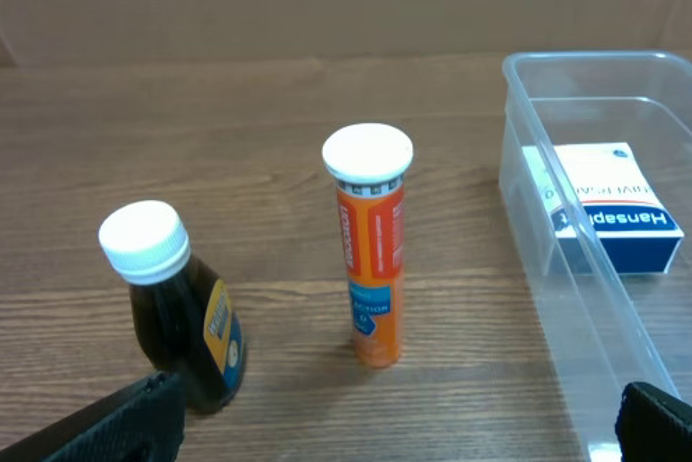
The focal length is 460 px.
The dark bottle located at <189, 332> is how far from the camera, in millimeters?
196 mm.
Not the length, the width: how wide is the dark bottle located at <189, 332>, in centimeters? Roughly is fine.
4 cm.
